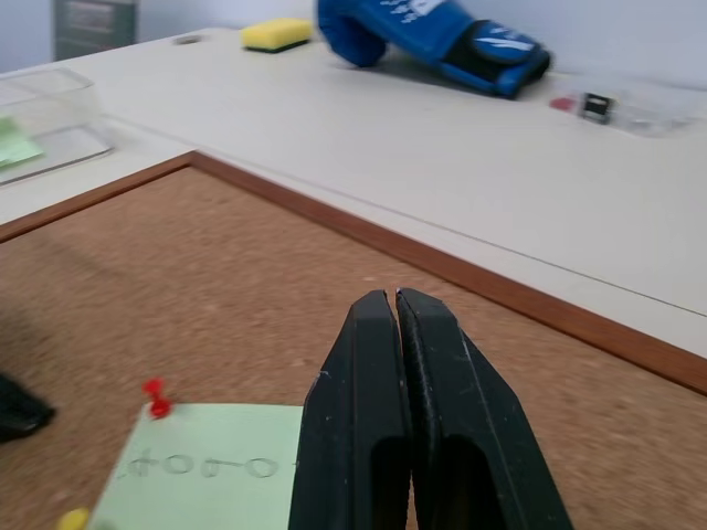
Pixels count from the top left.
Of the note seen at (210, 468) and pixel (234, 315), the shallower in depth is the note seen at (210, 468).
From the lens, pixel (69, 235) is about 254 mm away.
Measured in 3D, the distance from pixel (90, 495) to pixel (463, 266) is 175 mm.
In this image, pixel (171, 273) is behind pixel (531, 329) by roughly 38 mm.
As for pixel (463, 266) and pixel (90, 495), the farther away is pixel (463, 266).
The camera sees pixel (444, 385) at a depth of 64 mm.
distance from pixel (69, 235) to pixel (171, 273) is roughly 84 mm
